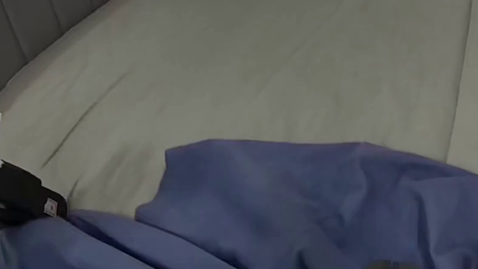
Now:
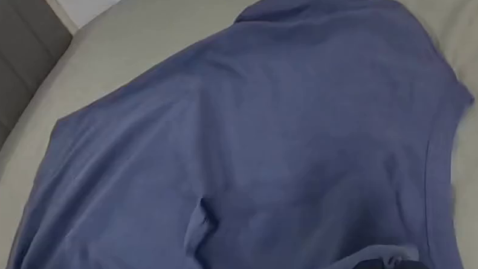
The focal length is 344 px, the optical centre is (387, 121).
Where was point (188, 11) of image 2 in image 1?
[273, 8]
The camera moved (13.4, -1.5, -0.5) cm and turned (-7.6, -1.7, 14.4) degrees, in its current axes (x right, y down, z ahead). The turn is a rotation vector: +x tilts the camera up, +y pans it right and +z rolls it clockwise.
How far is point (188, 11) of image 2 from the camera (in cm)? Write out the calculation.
Same point in image 1: (273, 8)
Lens distortion: too large to triangulate
Estimated depth: about 56.3 cm
